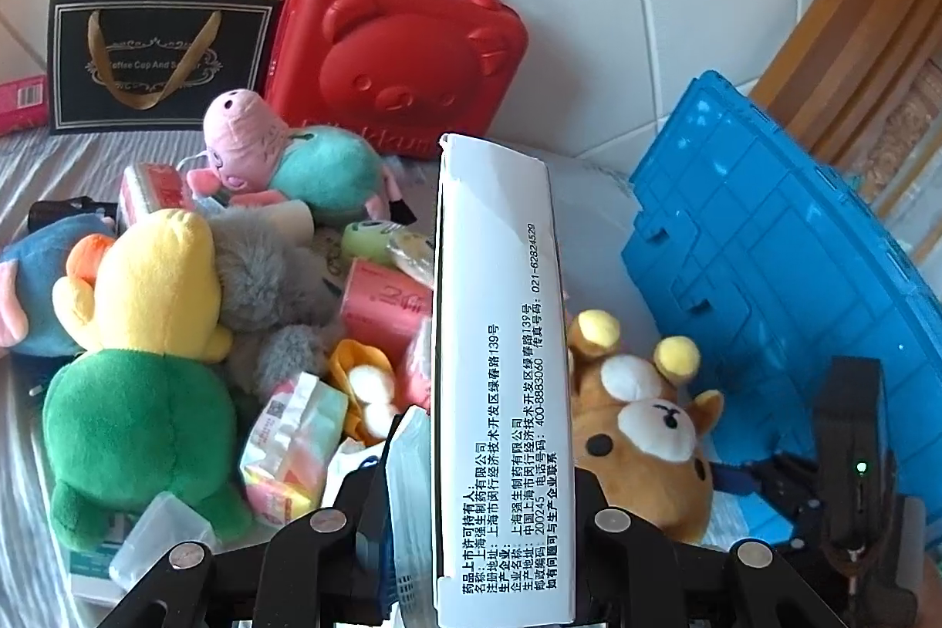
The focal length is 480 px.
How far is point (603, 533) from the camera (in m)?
0.08
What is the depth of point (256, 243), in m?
0.25
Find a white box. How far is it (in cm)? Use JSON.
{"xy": [500, 380], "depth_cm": 8.2}
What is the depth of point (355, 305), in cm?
31.6
